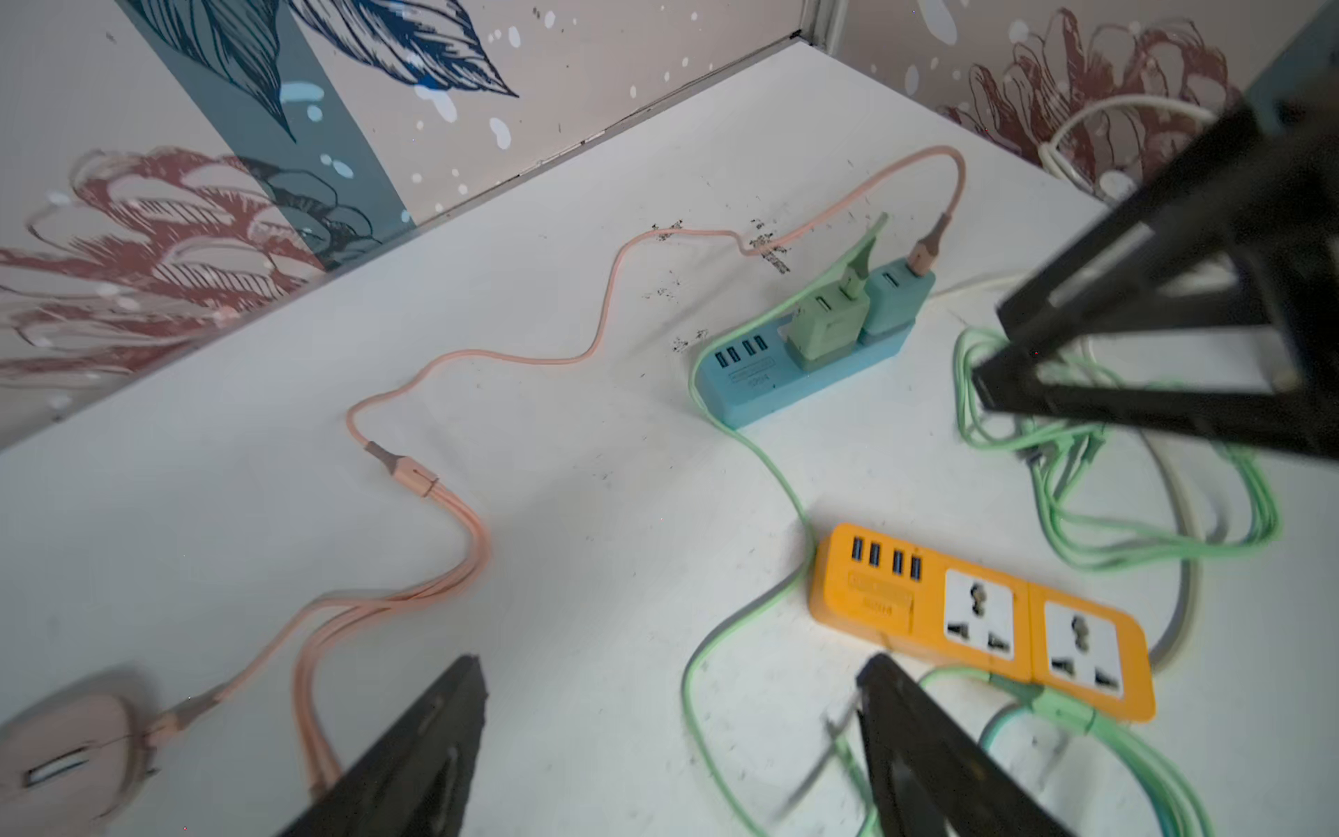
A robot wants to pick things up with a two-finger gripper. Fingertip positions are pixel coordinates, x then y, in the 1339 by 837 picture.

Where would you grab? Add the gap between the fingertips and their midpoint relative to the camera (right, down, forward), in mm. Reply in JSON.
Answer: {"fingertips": [[407, 515], [448, 462]], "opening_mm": 35, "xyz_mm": [-143, 44, 283]}

